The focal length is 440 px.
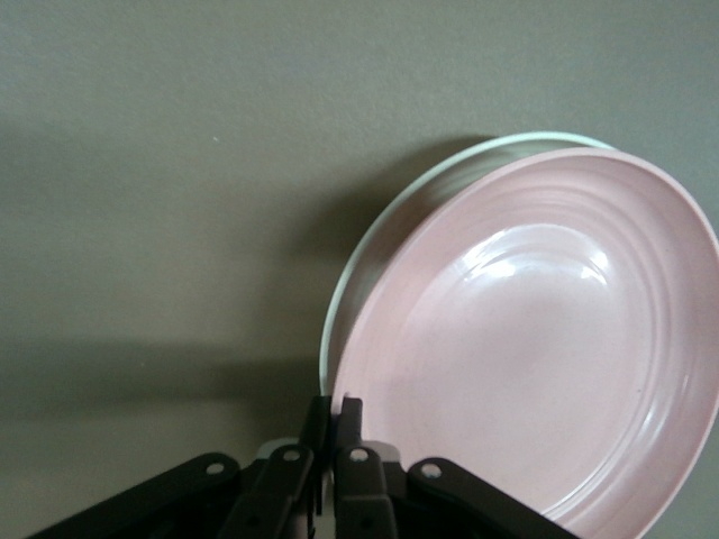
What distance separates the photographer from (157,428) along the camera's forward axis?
19.1cm

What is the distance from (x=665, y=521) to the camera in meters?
0.274

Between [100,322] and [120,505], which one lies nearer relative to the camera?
[120,505]

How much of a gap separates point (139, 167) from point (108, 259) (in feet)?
0.124

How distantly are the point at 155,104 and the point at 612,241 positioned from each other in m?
0.182

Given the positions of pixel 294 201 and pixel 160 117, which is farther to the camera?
pixel 294 201

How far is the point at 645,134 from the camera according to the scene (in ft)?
0.713

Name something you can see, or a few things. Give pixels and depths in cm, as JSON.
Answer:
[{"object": "pink plate", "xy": [538, 349], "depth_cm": 18.3}]

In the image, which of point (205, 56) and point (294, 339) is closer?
point (205, 56)

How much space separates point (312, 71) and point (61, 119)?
91 mm

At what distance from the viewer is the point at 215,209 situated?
17.3cm

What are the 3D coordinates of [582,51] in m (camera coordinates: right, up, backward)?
(0.100, 0.102, -0.197)

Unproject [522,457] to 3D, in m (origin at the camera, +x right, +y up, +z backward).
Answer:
(0.071, -0.081, -0.191)

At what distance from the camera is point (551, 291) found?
0.177m

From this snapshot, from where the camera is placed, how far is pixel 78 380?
0.176 metres

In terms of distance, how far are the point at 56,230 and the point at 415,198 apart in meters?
0.138

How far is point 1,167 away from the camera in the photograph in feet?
0.491

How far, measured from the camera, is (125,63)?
151mm
